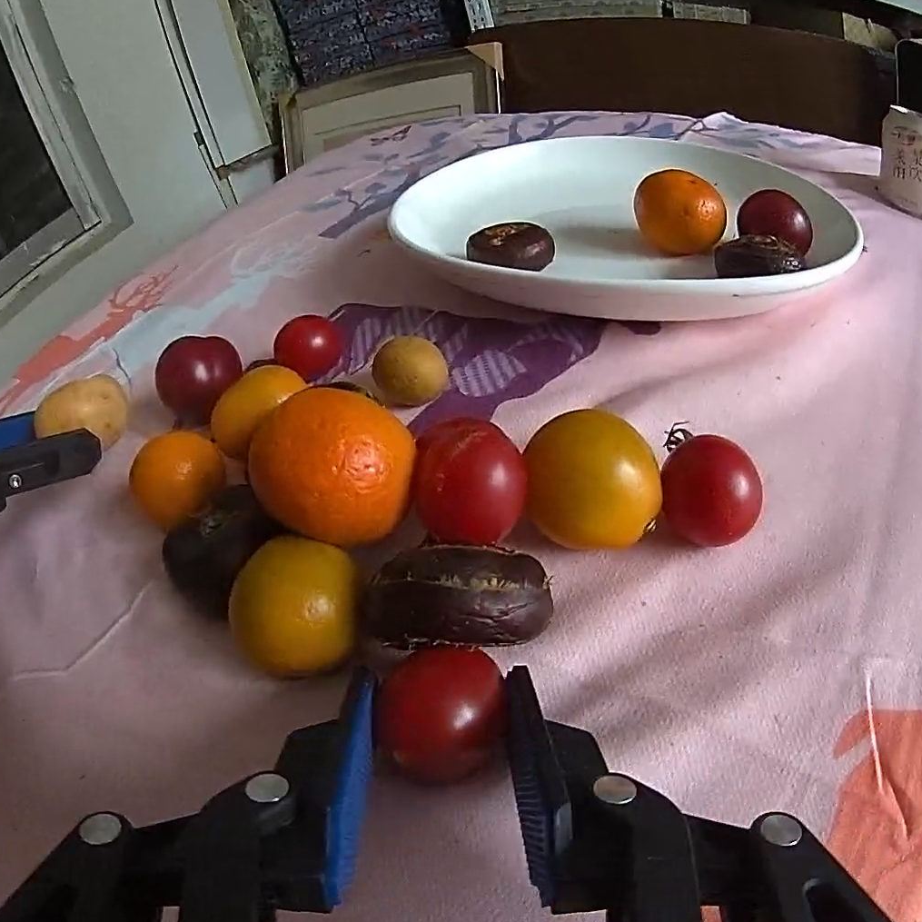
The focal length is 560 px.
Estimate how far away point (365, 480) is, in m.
0.127
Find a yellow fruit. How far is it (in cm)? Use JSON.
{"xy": [294, 598], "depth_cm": 12.5}
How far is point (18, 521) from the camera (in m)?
0.227
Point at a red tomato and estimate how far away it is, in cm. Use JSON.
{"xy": [441, 704], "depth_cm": 10.7}
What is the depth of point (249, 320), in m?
0.297
